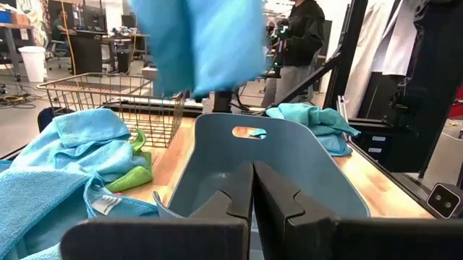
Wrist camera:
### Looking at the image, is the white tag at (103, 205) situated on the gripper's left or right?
Left, I think.

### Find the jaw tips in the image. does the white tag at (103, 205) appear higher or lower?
In the image, the white tag at (103, 205) appears lower than the jaw tips.

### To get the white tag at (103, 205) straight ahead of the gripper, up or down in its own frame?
To aim directly at the white tag at (103, 205), the end effector must shift, in its own frame, down.

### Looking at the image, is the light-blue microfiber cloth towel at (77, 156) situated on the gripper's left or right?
Left, I think.

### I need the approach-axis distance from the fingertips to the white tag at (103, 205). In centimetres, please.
Approximately 13.1cm.

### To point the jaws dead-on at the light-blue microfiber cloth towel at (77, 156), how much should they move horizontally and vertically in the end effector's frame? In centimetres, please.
Move the gripper 28.1cm to the left and 12.2cm down.

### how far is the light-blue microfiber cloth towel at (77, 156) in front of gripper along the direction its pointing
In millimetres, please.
Roughly 267mm ahead of the tips.

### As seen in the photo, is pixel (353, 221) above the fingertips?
No.

